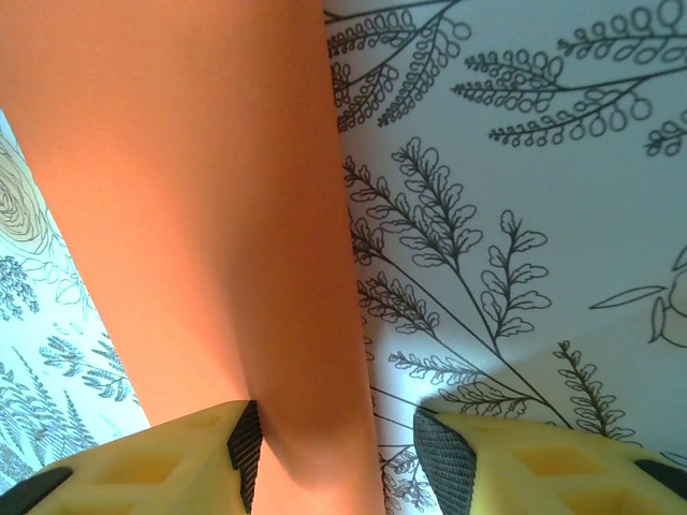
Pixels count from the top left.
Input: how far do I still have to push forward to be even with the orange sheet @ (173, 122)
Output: 0.9cm
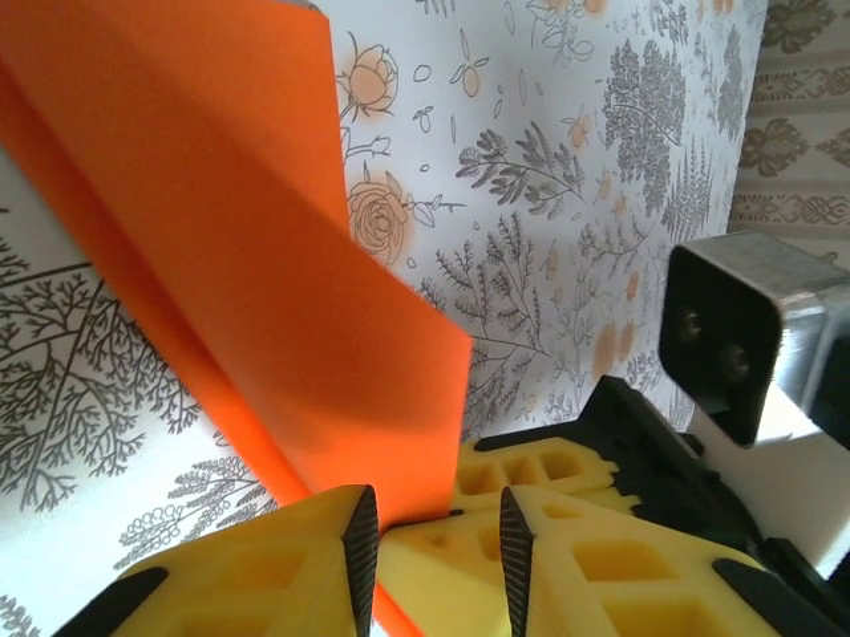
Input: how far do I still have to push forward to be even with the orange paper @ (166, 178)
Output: 2.5cm
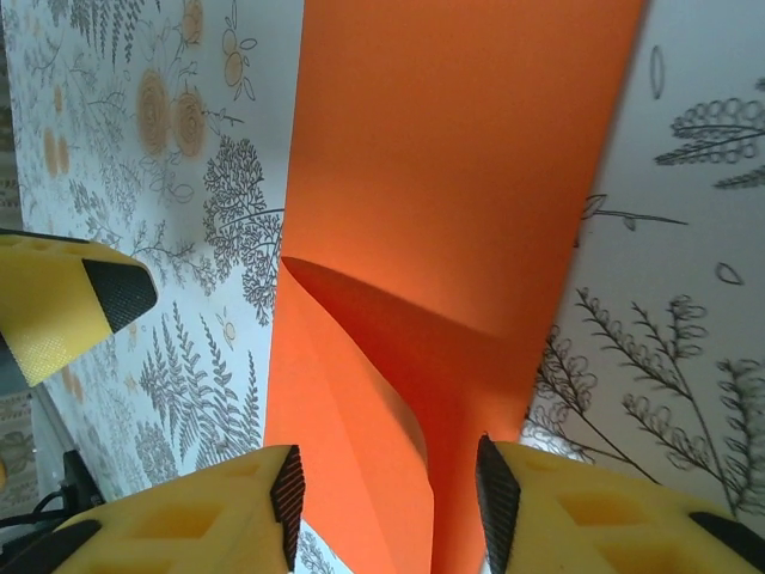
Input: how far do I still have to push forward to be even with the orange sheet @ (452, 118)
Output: 4.5cm
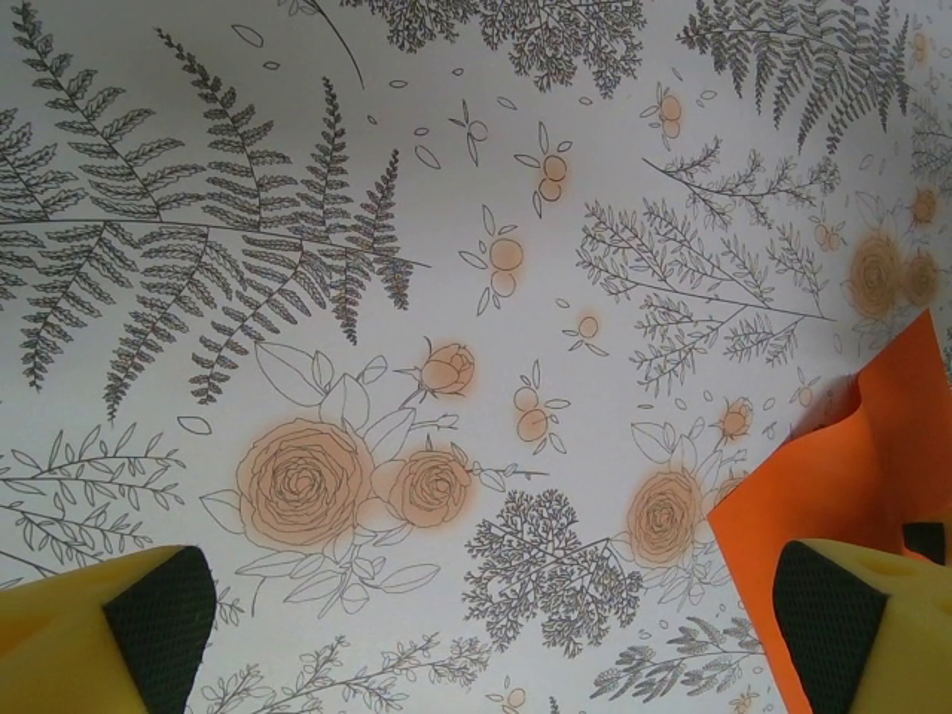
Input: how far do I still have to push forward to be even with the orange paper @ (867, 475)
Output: 16.9cm
